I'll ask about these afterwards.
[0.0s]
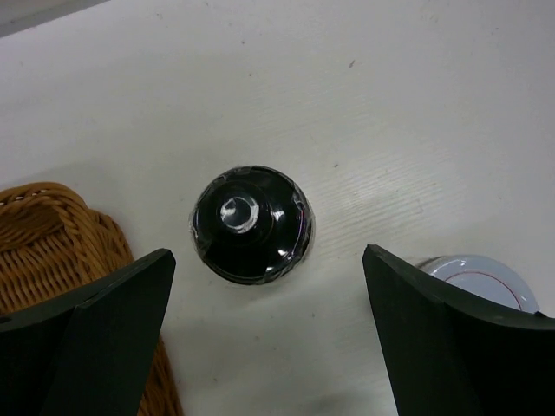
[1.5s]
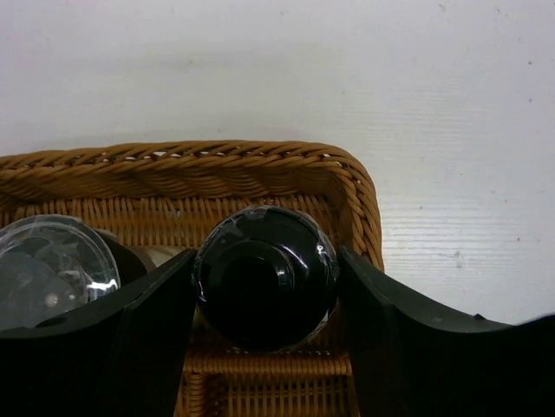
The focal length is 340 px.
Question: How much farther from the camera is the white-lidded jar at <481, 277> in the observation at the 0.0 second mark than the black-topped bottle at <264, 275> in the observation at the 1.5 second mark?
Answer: 4.6 centimeters

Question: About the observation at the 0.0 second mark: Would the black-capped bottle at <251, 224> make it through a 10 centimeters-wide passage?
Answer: yes

